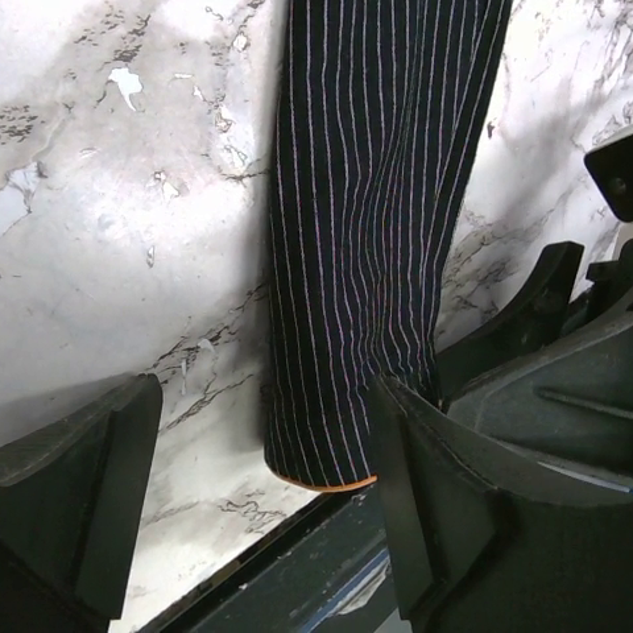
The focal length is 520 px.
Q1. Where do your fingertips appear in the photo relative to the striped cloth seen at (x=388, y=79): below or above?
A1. In the photo, the fingertips are below the striped cloth seen at (x=388, y=79).

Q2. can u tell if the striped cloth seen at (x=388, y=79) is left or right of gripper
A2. Right, no doubt.

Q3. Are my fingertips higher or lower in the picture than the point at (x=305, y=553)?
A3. In the picture, the fingertips appear higher than the point at (x=305, y=553).

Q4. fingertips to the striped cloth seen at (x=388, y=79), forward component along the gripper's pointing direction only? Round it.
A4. Estimated 9 centimeters.

